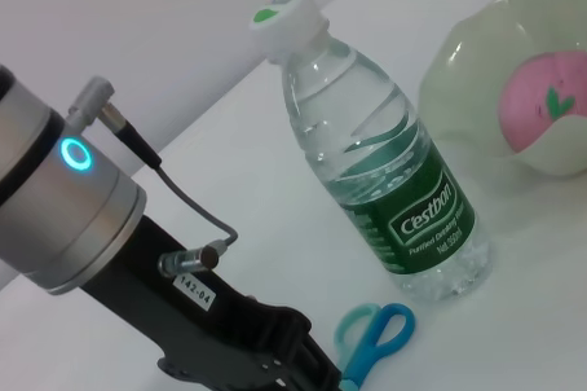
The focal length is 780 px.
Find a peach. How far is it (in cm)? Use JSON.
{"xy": [561, 96], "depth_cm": 43.0}
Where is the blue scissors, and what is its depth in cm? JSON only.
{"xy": [344, 382], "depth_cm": 41.2}
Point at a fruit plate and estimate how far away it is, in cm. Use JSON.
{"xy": [472, 65], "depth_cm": 53.3}
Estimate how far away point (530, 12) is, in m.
0.538
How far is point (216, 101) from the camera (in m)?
0.876
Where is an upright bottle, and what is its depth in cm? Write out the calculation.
Position in the image: (375, 162)
Edge pixels: (317, 176), (416, 118)
Apparent size = sqrt((416 - 317)^2 + (176 - 118)^2) = 115 px
Real size: about 5.4 cm
Depth = focal length * real size / apparent size = 780 * 5.4 / 115 = 36.6 cm
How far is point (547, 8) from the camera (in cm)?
53.6
